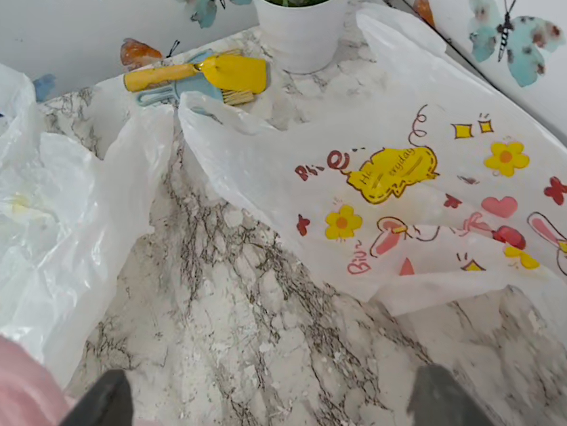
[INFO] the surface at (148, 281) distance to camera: 19 inches
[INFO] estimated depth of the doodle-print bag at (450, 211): 16 inches
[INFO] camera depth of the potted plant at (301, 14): 20 inches
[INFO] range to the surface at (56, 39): 25 inches
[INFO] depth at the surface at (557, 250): 16 inches
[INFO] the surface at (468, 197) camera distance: 17 inches
